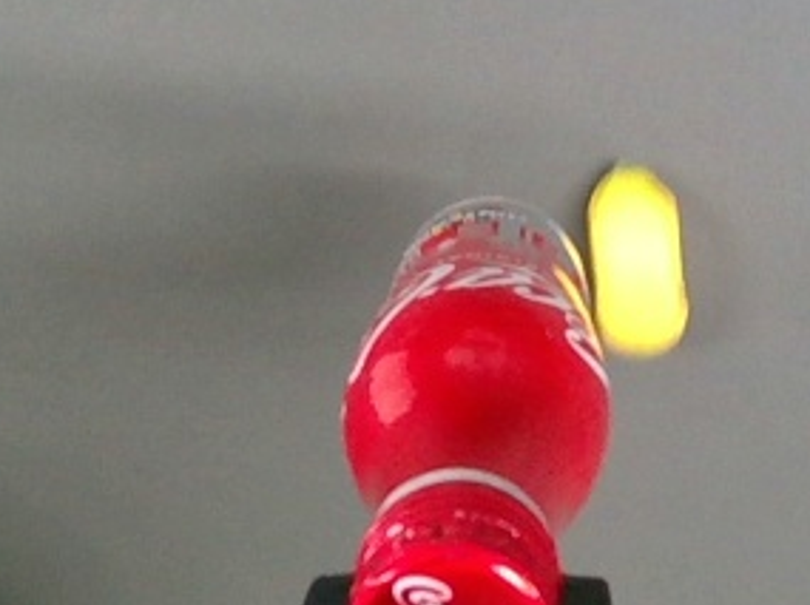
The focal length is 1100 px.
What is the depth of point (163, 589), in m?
0.614
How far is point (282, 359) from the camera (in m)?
0.561
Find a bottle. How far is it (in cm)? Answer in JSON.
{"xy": [478, 379], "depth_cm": 18.2}
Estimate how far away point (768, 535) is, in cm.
58.5
